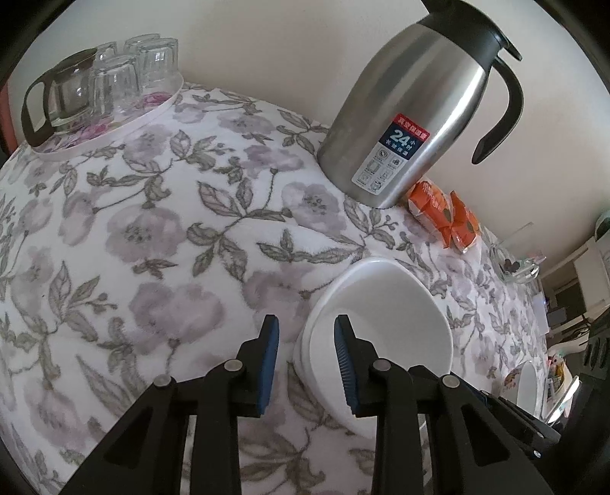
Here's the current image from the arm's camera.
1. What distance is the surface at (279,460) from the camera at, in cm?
12.0
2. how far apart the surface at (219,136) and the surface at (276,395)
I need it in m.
0.267
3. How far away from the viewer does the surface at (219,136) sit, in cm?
23.3
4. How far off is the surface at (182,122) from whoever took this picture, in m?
0.225
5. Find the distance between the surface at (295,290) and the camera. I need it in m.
0.184
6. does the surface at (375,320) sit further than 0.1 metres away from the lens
Yes.
